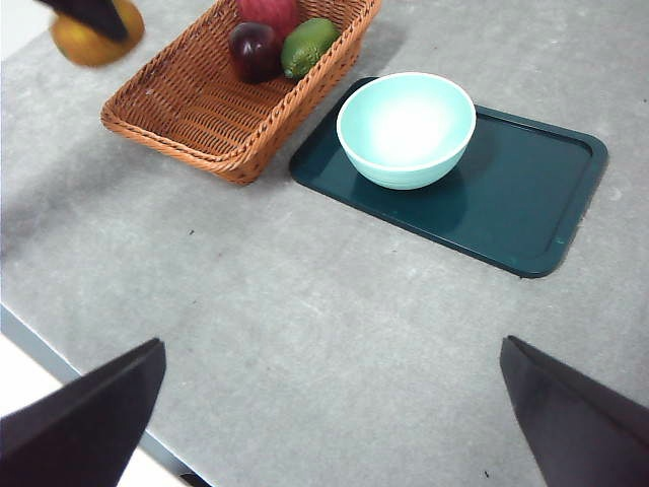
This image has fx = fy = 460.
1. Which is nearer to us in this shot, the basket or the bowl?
bowl
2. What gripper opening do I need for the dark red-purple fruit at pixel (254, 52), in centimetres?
5.6
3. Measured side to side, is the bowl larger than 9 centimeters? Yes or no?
Yes
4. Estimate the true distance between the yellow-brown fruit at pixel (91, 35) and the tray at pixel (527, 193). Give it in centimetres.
35.9
